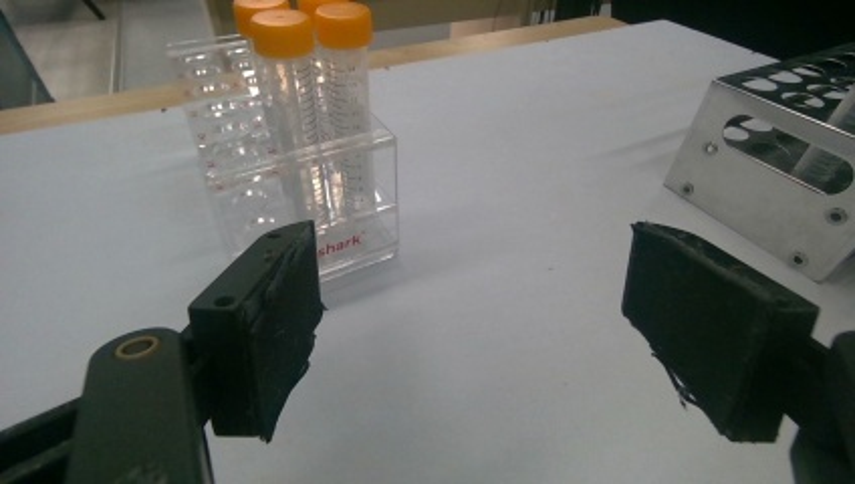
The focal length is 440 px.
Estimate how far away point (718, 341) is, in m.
0.074
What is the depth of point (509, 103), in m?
0.377
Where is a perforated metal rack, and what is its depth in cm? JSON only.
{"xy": [761, 170], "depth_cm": 23.8}
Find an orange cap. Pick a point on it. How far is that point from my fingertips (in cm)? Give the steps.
Where the fingertips would meet: pixel (466, 249), depth ~ 11.2 cm
Orange cap: pixel (345, 21), depth ~ 15.6 cm
Ahead = object depth - fingertip depth = 15.6 - 11.2 = 4.4 cm
Right of the fingertips ~ -3.9 cm
Down from the fingertips ~ -8.1 cm
Total distance = sqrt(ahead**2 + right**2 + down**2) = sqrt(4.4**2 + (-3.9)**2 + (-8.1)**2) = 10.0 cm
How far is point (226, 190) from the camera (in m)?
0.167
